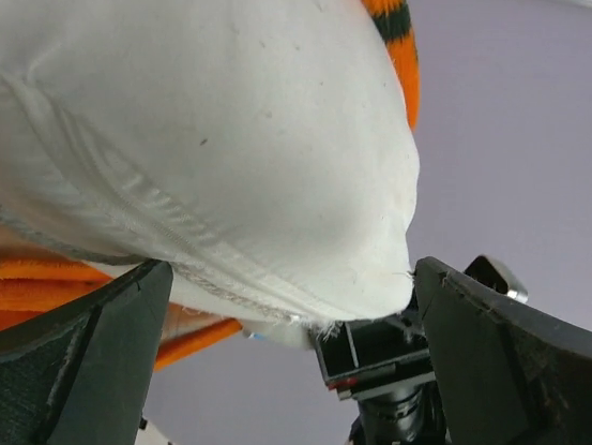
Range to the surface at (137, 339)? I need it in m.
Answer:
Approximately 0.118 meters
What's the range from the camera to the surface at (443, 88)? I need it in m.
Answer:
Approximately 0.748 meters
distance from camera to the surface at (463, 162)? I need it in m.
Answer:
Approximately 0.751 meters
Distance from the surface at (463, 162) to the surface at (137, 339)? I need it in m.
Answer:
Approximately 0.735 meters
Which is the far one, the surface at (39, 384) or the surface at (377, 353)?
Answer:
The surface at (377, 353)
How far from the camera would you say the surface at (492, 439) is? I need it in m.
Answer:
Approximately 0.092 meters
